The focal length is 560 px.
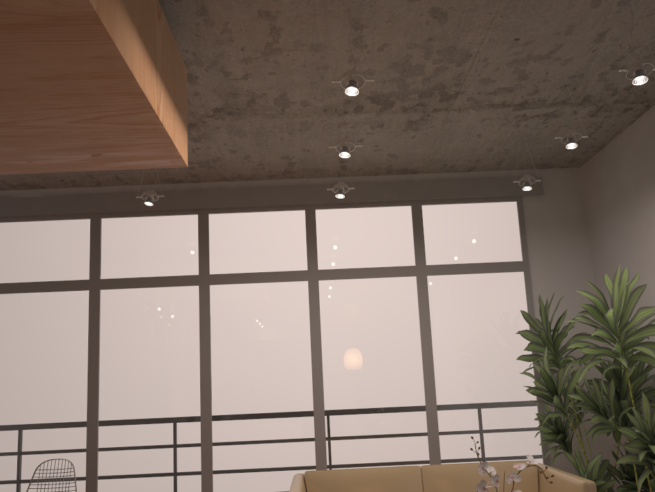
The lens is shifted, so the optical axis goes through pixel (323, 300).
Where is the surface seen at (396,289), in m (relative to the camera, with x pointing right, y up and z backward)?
(0.68, 0.10, -5.29)

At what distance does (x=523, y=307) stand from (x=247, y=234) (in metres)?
2.68

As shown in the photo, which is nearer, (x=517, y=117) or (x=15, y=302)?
(x=517, y=117)

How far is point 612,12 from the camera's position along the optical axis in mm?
3165

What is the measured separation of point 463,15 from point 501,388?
10.6 ft

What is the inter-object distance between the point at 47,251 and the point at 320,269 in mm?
2578

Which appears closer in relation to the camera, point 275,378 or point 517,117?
point 517,117

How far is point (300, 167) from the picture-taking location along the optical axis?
17.0 ft

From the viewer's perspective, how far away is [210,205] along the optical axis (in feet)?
17.6

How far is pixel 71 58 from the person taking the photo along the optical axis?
2.05 m

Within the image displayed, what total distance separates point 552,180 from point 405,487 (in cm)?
338

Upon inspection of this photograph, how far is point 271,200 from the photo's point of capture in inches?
211

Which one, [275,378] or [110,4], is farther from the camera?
[275,378]

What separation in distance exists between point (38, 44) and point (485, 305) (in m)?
4.25

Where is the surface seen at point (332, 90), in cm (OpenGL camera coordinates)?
(6, 144, -386)

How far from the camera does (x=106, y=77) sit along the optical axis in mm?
2184

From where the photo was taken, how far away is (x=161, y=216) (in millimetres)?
5378

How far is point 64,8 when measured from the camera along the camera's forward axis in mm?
1792

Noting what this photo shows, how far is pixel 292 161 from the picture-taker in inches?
198

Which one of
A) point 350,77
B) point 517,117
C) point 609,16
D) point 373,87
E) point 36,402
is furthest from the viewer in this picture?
point 36,402

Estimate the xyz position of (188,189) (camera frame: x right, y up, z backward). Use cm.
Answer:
(-130, 107, -543)

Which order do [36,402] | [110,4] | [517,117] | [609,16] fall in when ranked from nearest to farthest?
[110,4], [609,16], [517,117], [36,402]

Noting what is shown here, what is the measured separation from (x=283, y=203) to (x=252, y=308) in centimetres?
104
